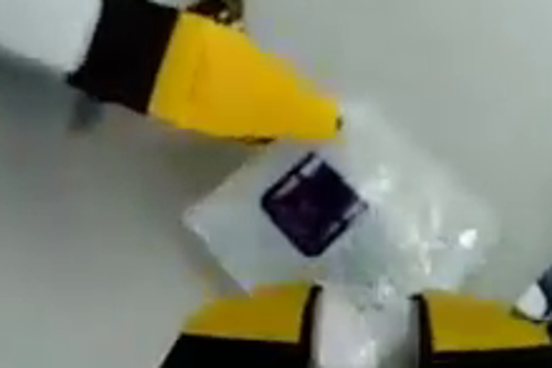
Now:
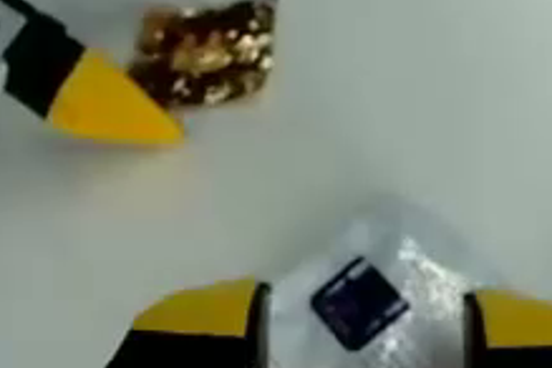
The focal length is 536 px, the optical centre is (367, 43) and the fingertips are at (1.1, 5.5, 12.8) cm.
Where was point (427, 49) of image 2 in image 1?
[397, 21]
